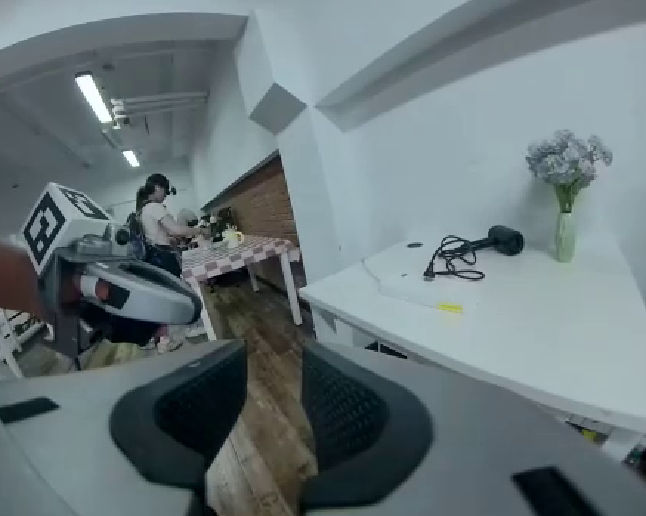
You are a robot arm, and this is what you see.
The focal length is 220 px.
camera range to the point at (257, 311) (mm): 2350
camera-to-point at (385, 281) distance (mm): 612
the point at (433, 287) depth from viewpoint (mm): 529
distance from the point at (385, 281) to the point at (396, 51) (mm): 809
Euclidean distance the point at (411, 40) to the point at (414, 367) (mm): 957
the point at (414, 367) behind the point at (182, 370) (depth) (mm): 27
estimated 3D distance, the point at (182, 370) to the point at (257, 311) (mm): 2443
